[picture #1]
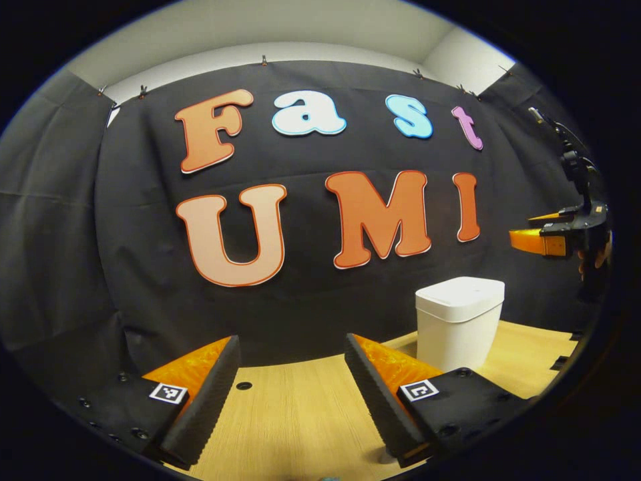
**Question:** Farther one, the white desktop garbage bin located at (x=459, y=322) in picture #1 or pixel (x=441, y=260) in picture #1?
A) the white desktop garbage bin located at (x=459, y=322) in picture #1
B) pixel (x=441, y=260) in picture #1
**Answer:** B)

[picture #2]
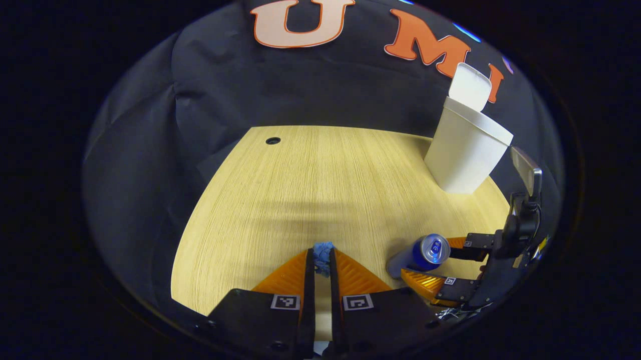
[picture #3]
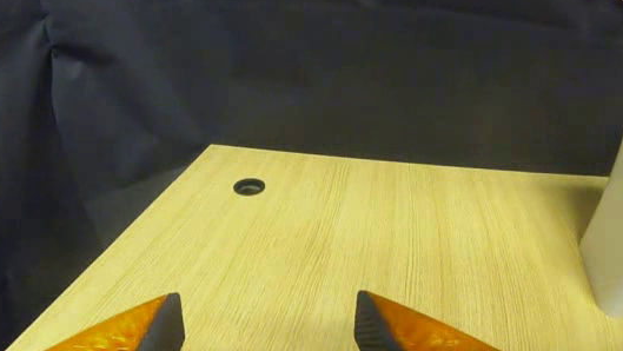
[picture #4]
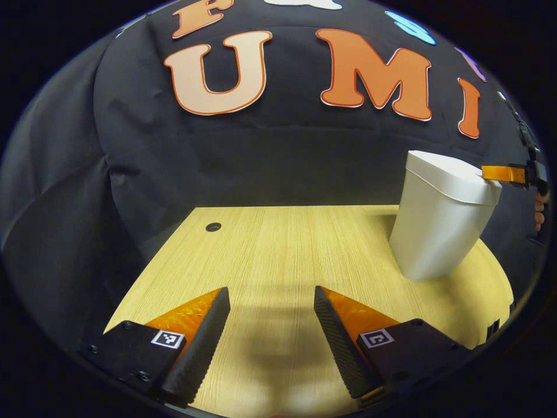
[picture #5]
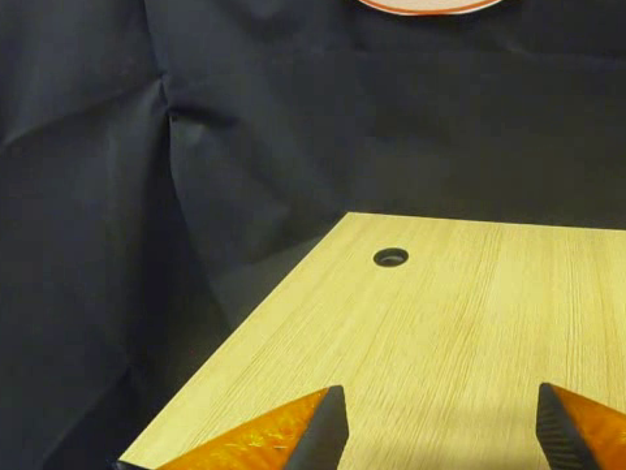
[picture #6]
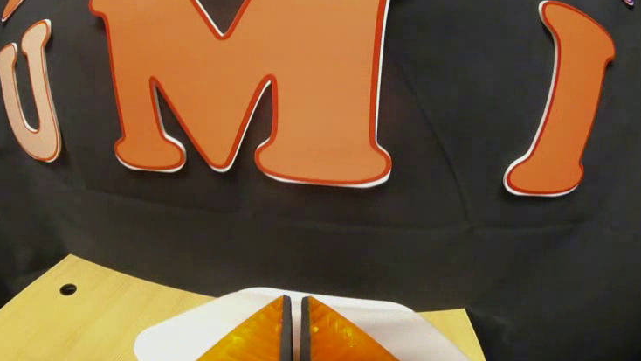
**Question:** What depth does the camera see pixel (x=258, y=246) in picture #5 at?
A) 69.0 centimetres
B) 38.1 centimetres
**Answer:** A)

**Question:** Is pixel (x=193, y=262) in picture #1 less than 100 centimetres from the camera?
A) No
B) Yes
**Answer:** B)

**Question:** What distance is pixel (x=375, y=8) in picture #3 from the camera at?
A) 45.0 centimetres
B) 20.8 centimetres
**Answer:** A)

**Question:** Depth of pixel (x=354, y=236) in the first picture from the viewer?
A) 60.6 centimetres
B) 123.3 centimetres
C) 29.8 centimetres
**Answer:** A)

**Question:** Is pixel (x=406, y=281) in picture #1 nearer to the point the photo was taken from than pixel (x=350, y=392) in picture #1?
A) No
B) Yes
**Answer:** A)

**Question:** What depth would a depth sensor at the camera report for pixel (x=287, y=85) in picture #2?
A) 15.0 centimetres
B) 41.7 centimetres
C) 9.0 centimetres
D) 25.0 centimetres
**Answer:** B)

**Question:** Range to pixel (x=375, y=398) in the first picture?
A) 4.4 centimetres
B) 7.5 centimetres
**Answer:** B)

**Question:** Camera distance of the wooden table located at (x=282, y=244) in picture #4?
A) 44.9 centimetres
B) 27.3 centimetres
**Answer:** A)

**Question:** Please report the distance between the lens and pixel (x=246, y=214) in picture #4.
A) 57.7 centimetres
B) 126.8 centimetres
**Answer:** A)

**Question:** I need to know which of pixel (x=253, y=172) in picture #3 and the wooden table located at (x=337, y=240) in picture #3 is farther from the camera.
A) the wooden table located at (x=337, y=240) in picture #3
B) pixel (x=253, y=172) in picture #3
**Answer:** B)

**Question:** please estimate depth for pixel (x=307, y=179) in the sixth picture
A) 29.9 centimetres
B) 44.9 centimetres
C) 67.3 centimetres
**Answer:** A)

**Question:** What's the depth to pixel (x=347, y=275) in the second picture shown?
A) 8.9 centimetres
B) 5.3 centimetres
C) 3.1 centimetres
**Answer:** A)

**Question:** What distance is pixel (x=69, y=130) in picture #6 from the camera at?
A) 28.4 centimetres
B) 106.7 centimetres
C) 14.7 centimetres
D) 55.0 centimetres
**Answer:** A)

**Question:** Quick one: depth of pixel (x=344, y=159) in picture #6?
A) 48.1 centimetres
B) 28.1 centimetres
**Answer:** B)

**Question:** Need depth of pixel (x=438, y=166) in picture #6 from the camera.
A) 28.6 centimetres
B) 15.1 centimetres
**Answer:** A)

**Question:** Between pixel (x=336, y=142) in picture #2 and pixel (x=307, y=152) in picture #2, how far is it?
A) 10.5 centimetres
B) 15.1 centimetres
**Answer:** A)

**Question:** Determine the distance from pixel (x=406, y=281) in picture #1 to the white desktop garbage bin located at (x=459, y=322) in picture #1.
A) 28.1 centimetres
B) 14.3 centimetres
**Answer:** A)

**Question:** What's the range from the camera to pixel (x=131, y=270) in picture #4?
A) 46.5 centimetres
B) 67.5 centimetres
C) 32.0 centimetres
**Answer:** A)

